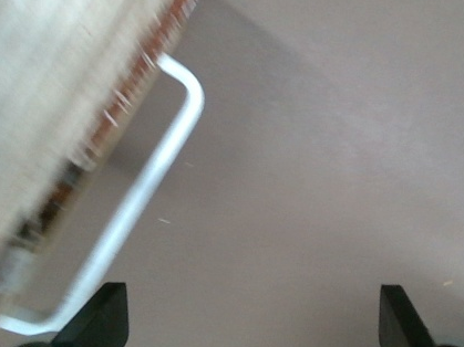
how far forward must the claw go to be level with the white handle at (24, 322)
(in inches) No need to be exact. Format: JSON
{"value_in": 7}
